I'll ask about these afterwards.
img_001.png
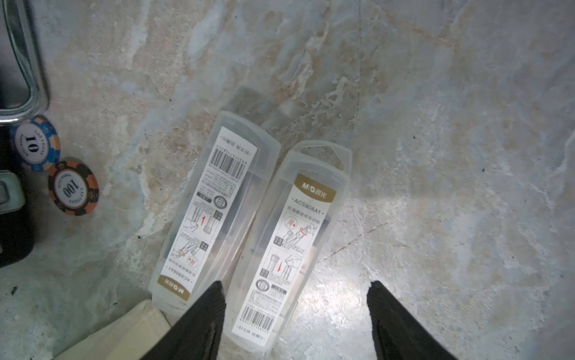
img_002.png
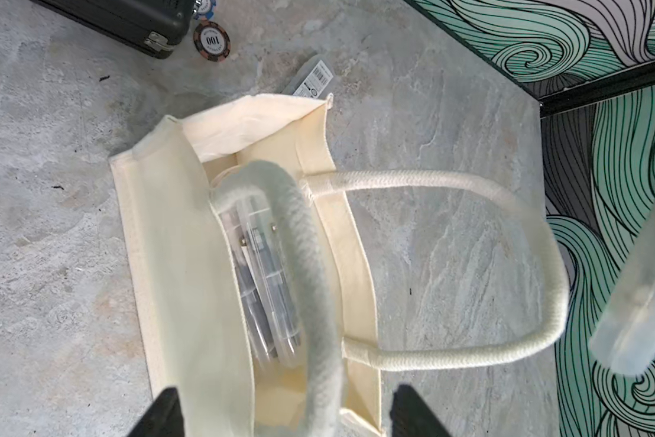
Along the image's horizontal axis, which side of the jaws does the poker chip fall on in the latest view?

left

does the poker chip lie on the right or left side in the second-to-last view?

left

